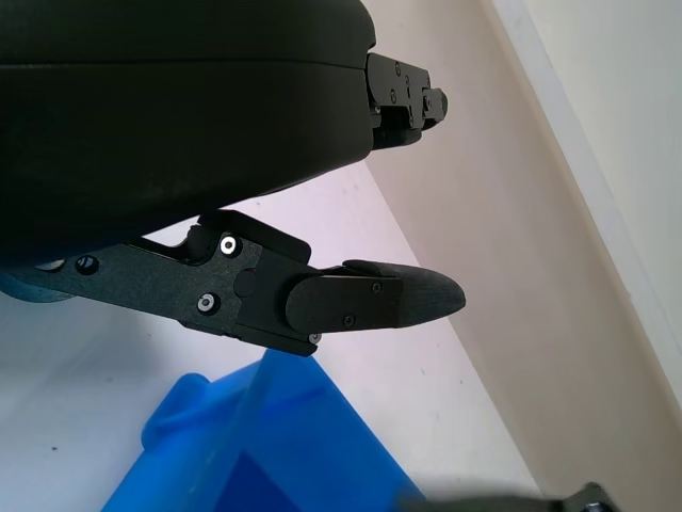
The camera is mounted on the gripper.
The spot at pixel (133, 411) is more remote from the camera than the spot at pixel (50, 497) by 3.4 cm.
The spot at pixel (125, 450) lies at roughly 18.0 cm from the camera.
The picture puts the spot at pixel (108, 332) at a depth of 19.1 cm.
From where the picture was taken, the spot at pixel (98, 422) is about 17.5 cm away.
